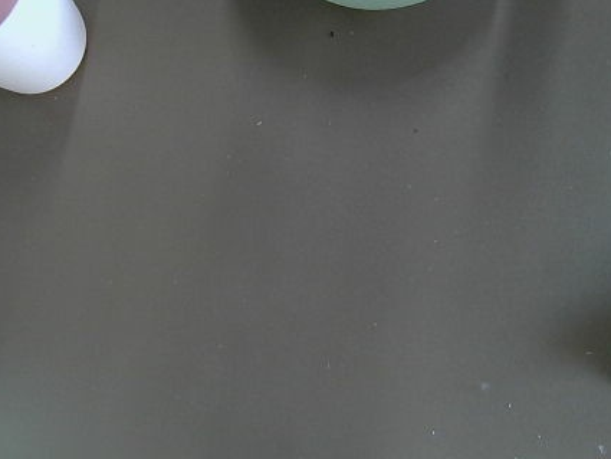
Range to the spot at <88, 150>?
0.344 m

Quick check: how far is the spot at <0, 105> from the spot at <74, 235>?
0.082 m

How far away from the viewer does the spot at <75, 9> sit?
0.335 m

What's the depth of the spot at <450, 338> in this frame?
0.319 m

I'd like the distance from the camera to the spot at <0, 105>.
0.350 m

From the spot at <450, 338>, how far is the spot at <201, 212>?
0.137 m

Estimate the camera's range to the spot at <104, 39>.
0.349 m

